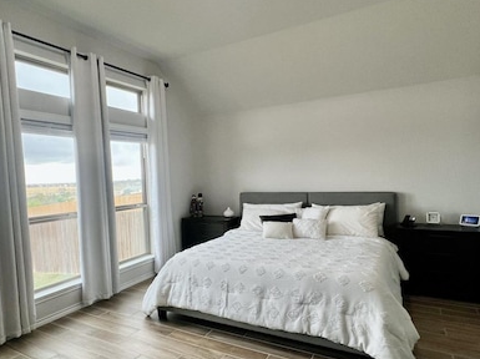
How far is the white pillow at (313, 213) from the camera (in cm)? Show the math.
Edge pixels: (301, 211), (328, 213)
Real span: about 33.6 cm
Span in the image = sqrt((328 - 301)^2 + (213 - 211)^2) = 27 px
Focal length: about 320 px
Depth = focal length * real span / span in the image = 320 * 33.6 / 27 = 398.2 cm
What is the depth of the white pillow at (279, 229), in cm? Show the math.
Edge pixels: (262, 229), (293, 230)
Real span: about 36.0 cm
Span in the image = sqrt((293 - 262)^2 + (230 - 229)^2) = 31 px
Depth = focal length * real span / span in the image = 320 * 36.0 / 31 = 371.6 cm
